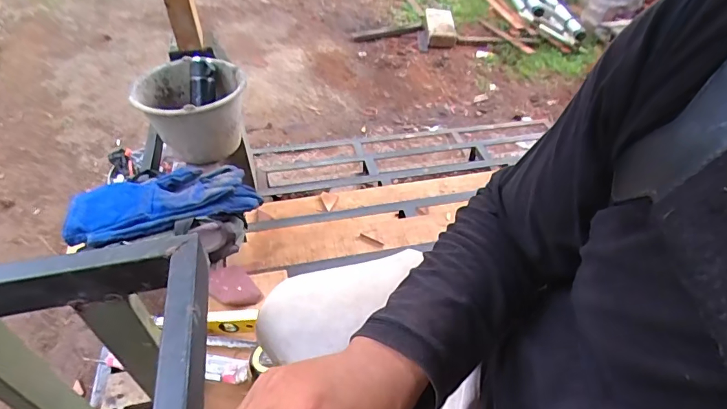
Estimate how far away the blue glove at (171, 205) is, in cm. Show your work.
Edge pixels: (61, 234), (255, 189)
True span: about 43.2 cm
Span in pixels = sqrt((255 - 61)^2 + (234 - 189)^2) = 199 px
Focal length: about 440 px
Distance = focal length * true span / span in pixels = 440 * 43.2 / 199 = 95.5 cm
